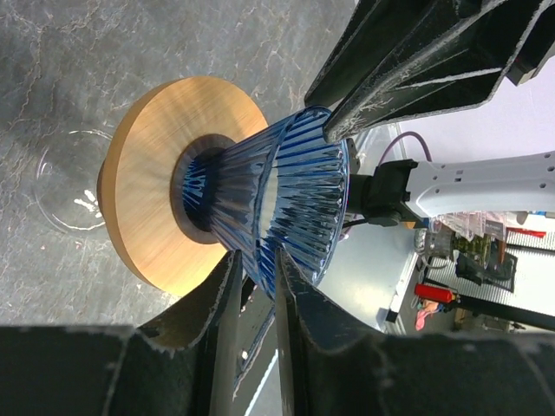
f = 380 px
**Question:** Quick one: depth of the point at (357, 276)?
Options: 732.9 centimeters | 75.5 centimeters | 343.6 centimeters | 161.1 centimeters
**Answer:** 75.5 centimeters

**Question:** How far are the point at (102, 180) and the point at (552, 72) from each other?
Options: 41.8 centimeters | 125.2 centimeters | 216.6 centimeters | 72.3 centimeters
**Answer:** 72.3 centimeters

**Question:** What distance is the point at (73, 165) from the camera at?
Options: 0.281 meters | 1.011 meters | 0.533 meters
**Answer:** 0.281 meters

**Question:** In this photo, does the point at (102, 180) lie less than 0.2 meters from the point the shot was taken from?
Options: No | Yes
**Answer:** Yes

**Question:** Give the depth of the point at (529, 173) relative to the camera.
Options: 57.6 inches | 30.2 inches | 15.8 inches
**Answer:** 15.8 inches

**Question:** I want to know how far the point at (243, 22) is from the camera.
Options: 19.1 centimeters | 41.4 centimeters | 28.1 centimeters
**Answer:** 41.4 centimeters

